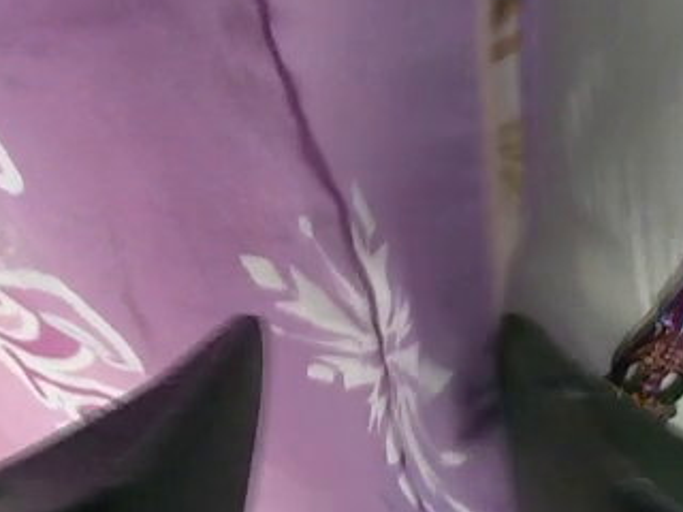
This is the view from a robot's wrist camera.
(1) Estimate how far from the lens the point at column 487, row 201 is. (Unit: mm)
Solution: 147
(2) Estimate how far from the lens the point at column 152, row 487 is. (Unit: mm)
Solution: 79
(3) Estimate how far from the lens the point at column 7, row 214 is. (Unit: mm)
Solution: 204
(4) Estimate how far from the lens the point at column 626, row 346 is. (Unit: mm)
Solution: 168
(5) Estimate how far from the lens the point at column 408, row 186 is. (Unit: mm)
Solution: 148
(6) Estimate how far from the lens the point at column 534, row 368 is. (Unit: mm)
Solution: 115
